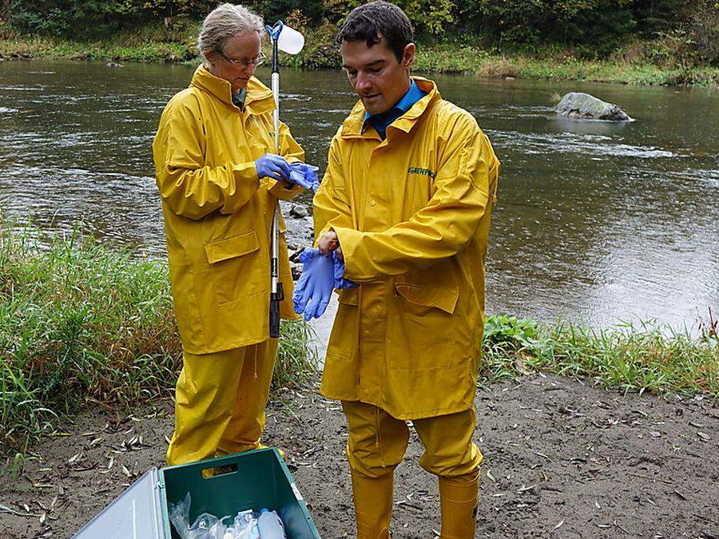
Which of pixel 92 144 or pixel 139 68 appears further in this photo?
pixel 139 68

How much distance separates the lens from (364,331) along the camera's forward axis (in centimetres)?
233

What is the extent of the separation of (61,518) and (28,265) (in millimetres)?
1885

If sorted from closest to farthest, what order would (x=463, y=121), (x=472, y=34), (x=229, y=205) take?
(x=463, y=121), (x=229, y=205), (x=472, y=34)

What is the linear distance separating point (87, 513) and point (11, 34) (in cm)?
3094

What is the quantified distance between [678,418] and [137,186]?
23.2ft

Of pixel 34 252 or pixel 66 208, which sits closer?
pixel 34 252

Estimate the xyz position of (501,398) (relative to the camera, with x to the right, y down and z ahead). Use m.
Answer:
(0.69, 0.63, 3.83)

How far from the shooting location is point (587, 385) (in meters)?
4.04

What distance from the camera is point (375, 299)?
2.29 m

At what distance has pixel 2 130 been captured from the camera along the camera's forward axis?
38.6 feet

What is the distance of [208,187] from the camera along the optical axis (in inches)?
99.4

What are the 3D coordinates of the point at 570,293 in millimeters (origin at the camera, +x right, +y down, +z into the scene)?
(1699, 193, 6323)

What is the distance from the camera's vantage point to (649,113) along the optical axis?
655 inches

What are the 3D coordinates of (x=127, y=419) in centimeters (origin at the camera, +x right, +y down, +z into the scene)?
(-103, 67, 343)

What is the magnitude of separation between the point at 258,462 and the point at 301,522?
1.03ft

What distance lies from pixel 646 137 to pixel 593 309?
875 cm

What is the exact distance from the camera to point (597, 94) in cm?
1973

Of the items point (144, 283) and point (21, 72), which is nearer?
point (144, 283)

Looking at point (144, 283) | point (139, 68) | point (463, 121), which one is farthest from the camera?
point (139, 68)

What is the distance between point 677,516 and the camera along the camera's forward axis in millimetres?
2884

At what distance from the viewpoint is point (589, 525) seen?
2836 millimetres

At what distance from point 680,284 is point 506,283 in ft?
4.86
